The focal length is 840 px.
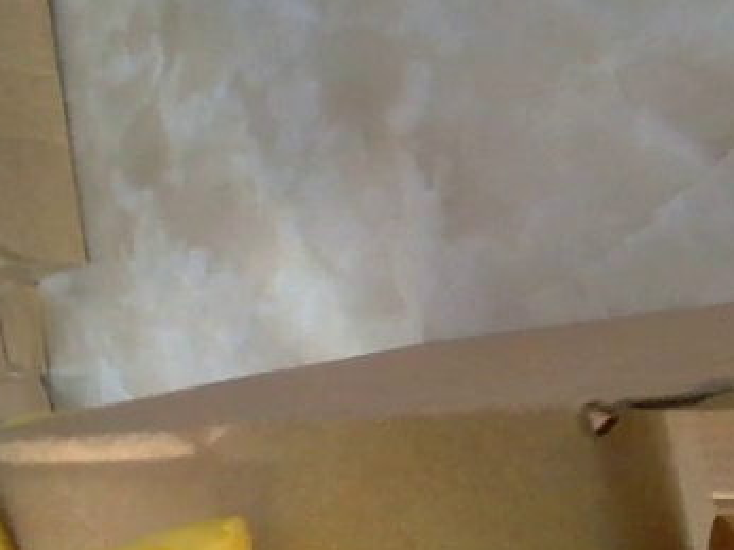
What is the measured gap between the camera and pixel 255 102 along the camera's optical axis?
1.065 ft

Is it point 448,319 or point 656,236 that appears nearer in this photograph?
point 656,236

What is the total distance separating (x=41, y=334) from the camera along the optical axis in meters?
0.455

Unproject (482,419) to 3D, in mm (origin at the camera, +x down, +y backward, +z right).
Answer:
(13, -76, 11)

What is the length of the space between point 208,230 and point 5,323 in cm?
18.6

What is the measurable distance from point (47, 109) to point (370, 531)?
0.374m

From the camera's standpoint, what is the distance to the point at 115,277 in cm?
40.3

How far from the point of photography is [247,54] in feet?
1.071

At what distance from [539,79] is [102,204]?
0.242 meters

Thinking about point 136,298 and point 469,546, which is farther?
point 136,298

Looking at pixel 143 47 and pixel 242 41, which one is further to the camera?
pixel 143 47

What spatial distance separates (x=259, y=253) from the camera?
33.0 cm

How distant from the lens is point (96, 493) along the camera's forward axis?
0.116 metres

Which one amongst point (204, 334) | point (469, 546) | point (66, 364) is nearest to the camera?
point (469, 546)

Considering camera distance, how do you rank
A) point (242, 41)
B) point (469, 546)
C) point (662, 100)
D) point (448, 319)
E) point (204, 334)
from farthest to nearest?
1. point (204, 334)
2. point (242, 41)
3. point (448, 319)
4. point (662, 100)
5. point (469, 546)

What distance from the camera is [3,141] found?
38.8 centimetres

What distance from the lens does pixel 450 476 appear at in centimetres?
7.9

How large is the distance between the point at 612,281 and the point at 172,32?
22.4 cm

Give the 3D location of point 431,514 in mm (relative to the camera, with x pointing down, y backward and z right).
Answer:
(23, -81, 6)

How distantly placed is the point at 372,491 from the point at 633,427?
0.087 feet

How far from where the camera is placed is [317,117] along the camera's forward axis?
0.991 feet

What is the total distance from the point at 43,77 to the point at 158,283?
0.120m

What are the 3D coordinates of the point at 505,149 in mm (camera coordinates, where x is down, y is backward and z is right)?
(-38, -247, 42)
